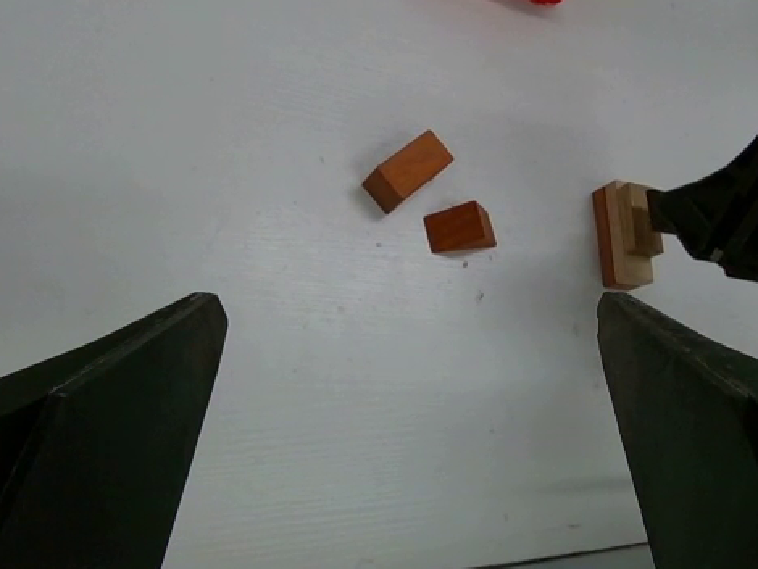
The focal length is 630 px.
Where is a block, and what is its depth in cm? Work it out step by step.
Position in the image: (424, 155)
Endpoints: (372, 198), (442, 143)
Apparent size = sqrt((442 - 372)^2 + (198 - 143)^2) = 89 px
Actual size: about 6.5 cm
Distance from the camera = focal length * actual size / apparent size = 630 * 6.5 / 89 = 46.0 cm
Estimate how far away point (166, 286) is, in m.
0.377
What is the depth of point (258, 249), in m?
0.410
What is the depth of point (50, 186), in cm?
36.6
